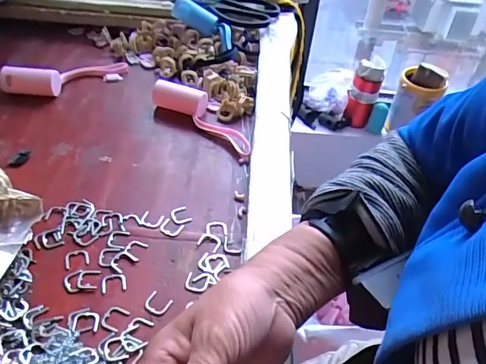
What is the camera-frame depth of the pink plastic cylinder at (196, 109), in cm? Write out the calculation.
Opposite edges: (153, 86), (250, 145)
Real size parallel to the image plane ≈ 13.4 cm
Size in pixels = √((250 - 153)² + (145 - 86)²) = 114 px
Focal length ≈ 440 px
Depth = focal length × real size / size in pixels = 440 × 13.4 / 114 = 51.7 cm
